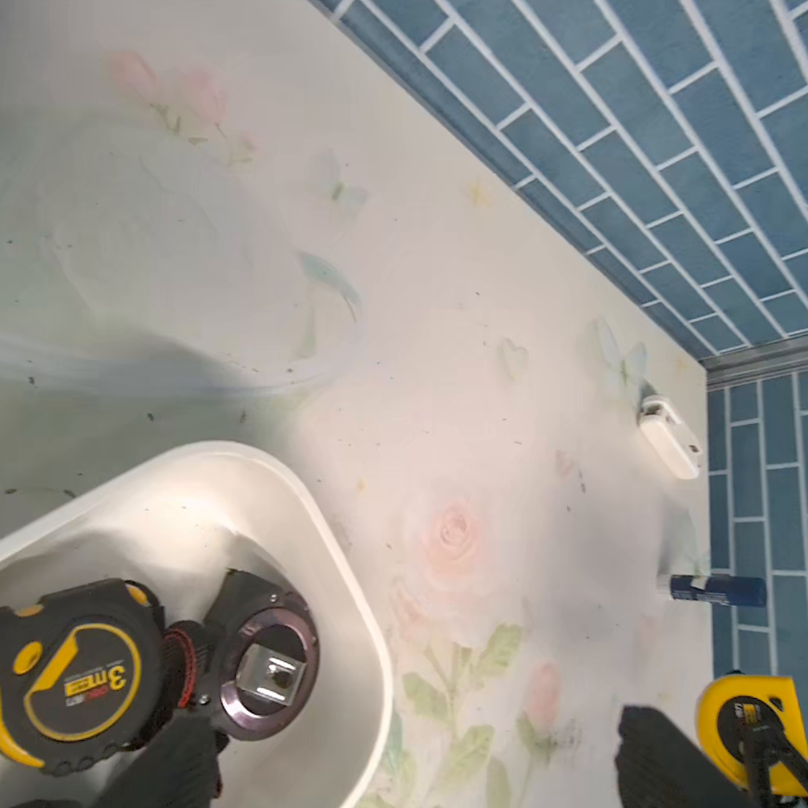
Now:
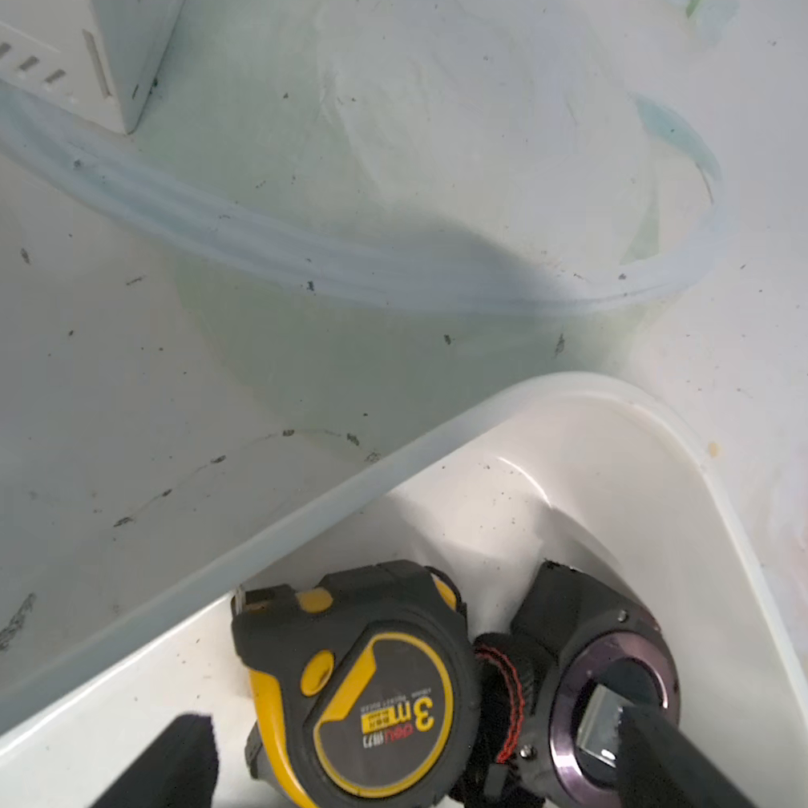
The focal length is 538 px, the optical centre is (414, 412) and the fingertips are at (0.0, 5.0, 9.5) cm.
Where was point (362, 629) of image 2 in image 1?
[65, 623]
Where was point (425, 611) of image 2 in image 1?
[118, 606]
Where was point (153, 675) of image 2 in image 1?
out of view
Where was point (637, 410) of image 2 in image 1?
[257, 462]
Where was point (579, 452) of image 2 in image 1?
[244, 493]
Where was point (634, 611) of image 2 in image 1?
[286, 595]
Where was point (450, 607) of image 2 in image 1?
[140, 602]
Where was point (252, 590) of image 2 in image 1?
out of view
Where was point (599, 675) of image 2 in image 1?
[256, 637]
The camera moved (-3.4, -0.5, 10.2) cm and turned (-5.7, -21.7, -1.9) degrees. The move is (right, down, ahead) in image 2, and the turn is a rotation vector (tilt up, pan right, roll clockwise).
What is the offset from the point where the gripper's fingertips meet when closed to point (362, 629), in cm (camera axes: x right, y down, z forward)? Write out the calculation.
In image 1: (65, 623)
Lens distortion: small
Without the rotation = (65, 623) rotated by (5.7, 21.7, 1.9) degrees = (308, 531)
Disparity in y = 531 - 629 = -98 px
Pixels from centre = 531 - 412 = 119 px
Depth = (focal length * move down - pixels from centre * move ahead) / disparity = (538 * (-0.5) - 119 * 10.2) / (-98) = (-269 - 1213.8) / (-98) = -1482.8 / (-98) = 15.1 cm
Right of the camera ~ -1.5 cm
Down from the camera ~ 5.7 cm
Offset = (right, down, depth) - fingertips = (-1.5, 5.7, 15.1) - (0.0, 5.0, 9.5) = (-1.5, 0.7, 5.6) cm
Between the fingers? no
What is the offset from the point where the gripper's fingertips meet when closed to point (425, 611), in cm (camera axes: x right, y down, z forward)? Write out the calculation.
In image 1: (118, 606)
Lens distortion: small
Without the rotation = (118, 606) rotated by (5.7, 21.7, 1.9) degrees = (347, 523)
Disparity in y = 523 - 611 = -88 px
Pixels from centre = 523 - 412 = 111 px
Depth = (focal length * move down - pixels from centre * move ahead) / disparity = (538 * (-0.5) - 111 * 10.2) / (-88) = (-269 - 1132.2) / (-88) = -1401.2 / (-88) = 15.9 cm
Right of the camera ~ 0.3 cm
Down from the camera ~ 5.5 cm
Offset = (right, down, depth) - fingertips = (0.3, 5.5, 15.9) - (0.0, 5.0, 9.5) = (0.3, 0.5, 6.4) cm
Between the fingers? no
